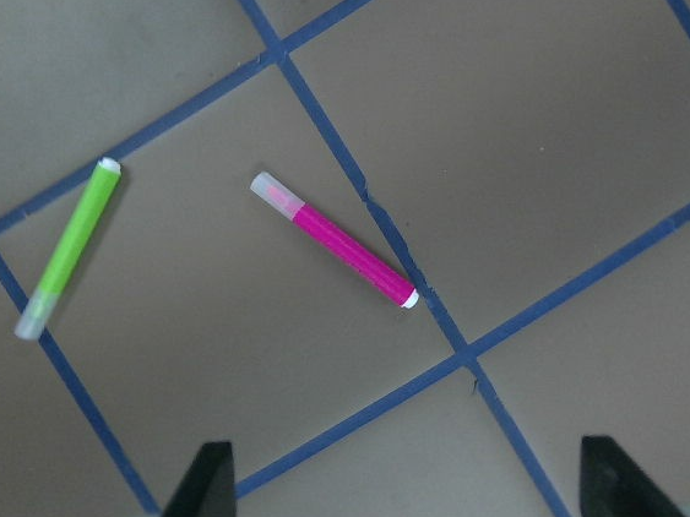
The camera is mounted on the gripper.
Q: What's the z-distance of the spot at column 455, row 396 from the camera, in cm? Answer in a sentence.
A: I'd say 38.3 centimeters.
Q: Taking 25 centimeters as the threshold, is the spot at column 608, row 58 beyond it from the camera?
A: yes
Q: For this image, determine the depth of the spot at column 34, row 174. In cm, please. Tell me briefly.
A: Approximately 38.9 centimeters.
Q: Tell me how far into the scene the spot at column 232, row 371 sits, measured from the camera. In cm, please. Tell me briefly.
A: Depth: 39.1 centimeters.
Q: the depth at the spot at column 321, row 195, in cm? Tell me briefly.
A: Looks like 38.0 centimeters.
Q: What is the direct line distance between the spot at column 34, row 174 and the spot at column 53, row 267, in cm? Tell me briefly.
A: 6.6 centimeters
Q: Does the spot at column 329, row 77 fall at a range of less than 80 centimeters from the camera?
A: yes
